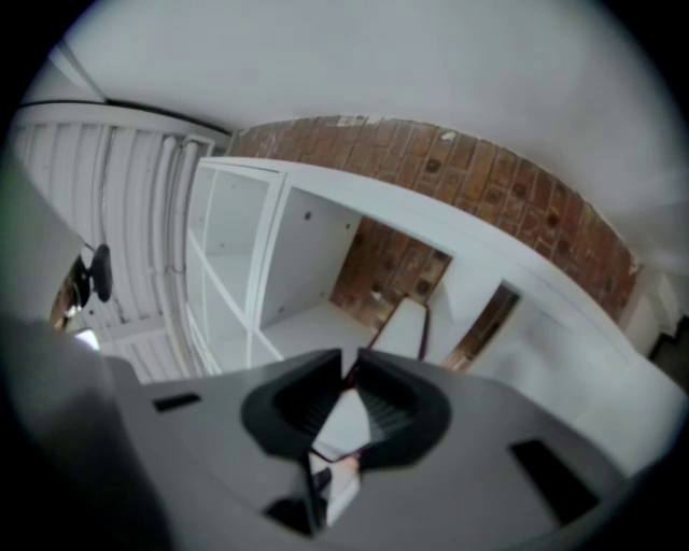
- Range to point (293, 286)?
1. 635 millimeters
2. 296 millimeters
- 2. 296 millimeters
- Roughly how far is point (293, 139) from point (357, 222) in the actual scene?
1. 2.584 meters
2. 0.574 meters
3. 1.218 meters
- 2. 0.574 meters
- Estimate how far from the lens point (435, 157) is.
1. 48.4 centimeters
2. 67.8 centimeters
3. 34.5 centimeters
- 3. 34.5 centimeters
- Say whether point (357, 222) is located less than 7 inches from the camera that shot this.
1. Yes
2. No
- 2. No
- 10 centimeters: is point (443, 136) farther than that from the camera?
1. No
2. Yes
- 2. Yes
